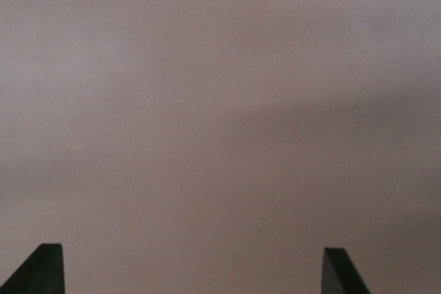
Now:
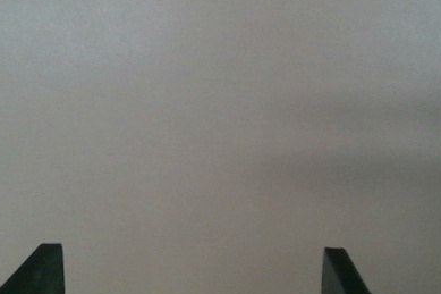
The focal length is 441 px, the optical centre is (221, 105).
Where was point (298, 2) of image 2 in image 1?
[205, 122]
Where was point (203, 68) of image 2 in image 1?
[91, 226]
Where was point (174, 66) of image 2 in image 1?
[51, 228]
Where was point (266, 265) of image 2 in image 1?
out of view
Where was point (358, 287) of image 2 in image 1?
on the gripper
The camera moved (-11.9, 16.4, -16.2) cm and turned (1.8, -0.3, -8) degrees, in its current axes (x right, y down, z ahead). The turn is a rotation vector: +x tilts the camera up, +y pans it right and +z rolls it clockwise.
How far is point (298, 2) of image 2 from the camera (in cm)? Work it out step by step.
Same point in image 1: (205, 122)
Lens distortion: small
Without the rotation = (205, 122) rotated by (-1.8, 0.3, 8) degrees = (204, 134)
Disparity in y = 134 − 2 = 132 px
Pixels from centre = 134 − 105 = 29 px
Depth = (focal length × move down − pixels from centre × move ahead) ÷ disparity = (441 × 16.4 − 29 × (-16.2)) ÷ 132 = (7232.4 − (-469.8)) ÷ 132 = 7702.2 ÷ 132 = 58.4 cm
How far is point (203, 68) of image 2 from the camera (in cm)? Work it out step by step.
Same point in image 1: (91, 226)
Lens distortion: small
Without the rotation = (91, 226) rotated by (-1.8, 0.3, 8) degrees = (76, 221)
Disparity in y = 221 − 68 = 153 px
Pixels from centre = 221 − 105 = 116 px
Depth = (focal length × move down − pixels from centre × move ahead) ÷ disparity = (441 × 16.4 − 116 × (-16.2)) ÷ 153 = (7232.4 − (-1879.2)) ÷ 153 = 9111.6 ÷ 153 = 59.6 cm
